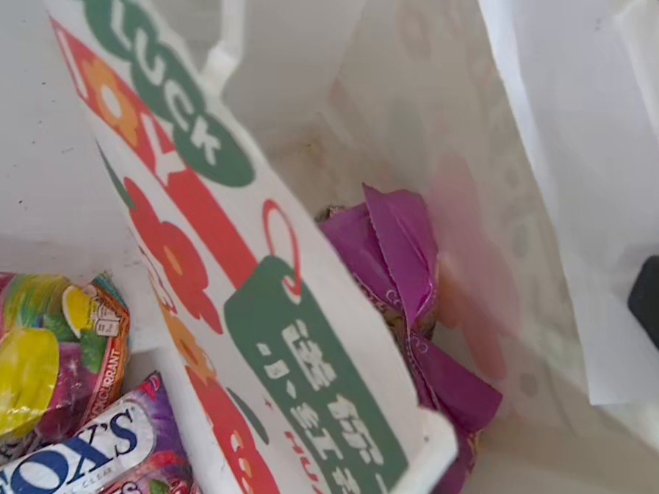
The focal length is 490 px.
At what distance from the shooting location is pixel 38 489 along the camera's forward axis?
0.256 metres

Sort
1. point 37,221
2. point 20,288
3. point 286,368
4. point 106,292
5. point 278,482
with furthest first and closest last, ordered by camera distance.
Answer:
point 37,221, point 106,292, point 20,288, point 278,482, point 286,368

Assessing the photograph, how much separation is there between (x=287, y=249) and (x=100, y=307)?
0.250m

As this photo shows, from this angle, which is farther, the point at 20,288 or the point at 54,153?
the point at 54,153

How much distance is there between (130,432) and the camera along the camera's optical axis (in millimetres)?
284

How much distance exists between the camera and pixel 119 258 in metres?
0.356

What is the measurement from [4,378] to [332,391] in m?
0.246

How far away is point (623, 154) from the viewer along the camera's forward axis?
12.0 cm

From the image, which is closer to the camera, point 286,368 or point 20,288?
point 286,368

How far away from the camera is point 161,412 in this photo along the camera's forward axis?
303 millimetres

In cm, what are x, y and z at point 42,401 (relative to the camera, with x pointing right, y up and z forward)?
(-14.4, -7.5, 28.9)

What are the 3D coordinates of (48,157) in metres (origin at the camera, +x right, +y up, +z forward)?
(-0.179, 0.055, 0.369)

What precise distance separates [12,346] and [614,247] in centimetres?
29.1

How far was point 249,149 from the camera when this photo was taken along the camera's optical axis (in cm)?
9.0

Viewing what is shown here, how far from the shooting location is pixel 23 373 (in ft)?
0.945

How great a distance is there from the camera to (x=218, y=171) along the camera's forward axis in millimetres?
99

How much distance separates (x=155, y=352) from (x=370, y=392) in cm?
27.5

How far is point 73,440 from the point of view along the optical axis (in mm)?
267

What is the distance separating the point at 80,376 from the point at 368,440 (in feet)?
0.812

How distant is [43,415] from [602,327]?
278 mm

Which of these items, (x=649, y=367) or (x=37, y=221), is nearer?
(x=649, y=367)

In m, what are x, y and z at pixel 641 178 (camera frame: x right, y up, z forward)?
(0.082, 0.017, 0.117)

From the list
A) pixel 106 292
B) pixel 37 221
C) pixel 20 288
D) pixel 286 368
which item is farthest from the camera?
pixel 37 221
